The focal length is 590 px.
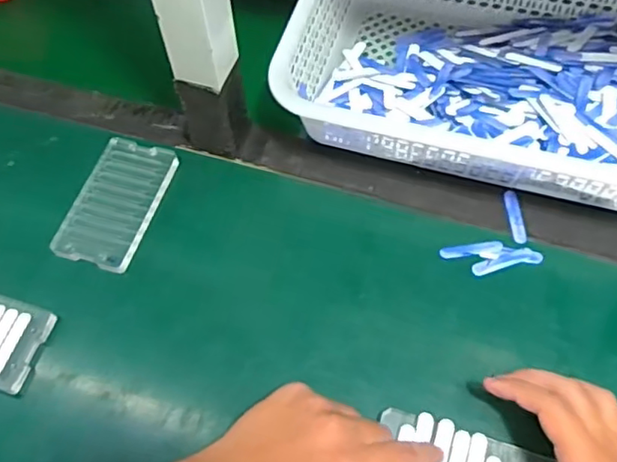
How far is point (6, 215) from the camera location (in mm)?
536

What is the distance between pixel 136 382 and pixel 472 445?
0.250 m

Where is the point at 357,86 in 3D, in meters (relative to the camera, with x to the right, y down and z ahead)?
(0.047, -0.141, 0.580)

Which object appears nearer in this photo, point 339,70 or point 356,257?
point 356,257

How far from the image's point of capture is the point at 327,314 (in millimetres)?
470

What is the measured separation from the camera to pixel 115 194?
20.45 inches

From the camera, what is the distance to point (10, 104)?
0.608 meters

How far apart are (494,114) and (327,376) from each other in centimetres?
26.7

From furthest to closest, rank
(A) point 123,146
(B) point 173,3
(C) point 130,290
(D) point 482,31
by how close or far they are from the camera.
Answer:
(D) point 482,31, (A) point 123,146, (C) point 130,290, (B) point 173,3

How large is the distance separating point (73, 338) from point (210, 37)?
0.860ft

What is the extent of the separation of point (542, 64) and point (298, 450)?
41.4cm

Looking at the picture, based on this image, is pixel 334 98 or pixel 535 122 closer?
pixel 535 122

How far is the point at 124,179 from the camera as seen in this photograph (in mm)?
526

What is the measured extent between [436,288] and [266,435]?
0.187 meters

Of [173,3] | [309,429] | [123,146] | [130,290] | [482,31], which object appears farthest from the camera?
[482,31]

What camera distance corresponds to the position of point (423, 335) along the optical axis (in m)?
0.463

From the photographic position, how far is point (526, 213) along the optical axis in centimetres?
50.9

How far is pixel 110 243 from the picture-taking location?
49.5cm

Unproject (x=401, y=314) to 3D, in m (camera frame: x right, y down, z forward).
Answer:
(0.073, 0.066, 0.471)

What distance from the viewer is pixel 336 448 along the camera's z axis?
357 mm

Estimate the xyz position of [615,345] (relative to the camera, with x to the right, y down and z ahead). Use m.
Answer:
(0.231, 0.086, 0.456)

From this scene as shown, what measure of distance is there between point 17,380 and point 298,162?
0.964ft
